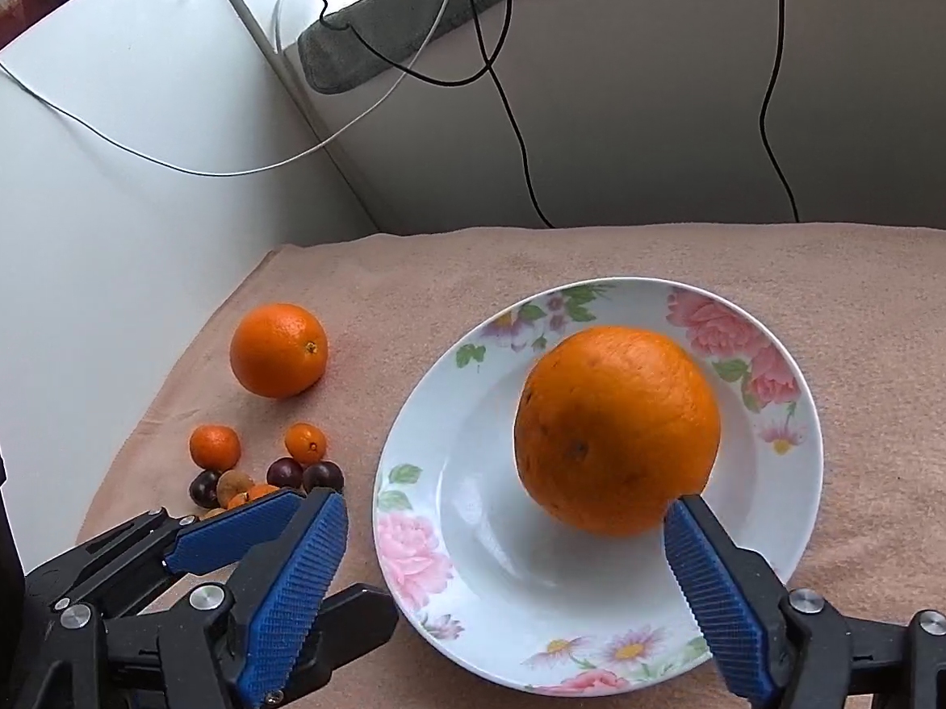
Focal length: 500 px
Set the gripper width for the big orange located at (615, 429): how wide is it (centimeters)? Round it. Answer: Around 7 centimeters, I'd say.
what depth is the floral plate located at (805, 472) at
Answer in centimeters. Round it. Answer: I'd say 14 centimeters.
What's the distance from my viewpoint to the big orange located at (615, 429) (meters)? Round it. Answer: Looks like 0.15 meters.
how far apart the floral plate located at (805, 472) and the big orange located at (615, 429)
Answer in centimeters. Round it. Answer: Around 7 centimeters.
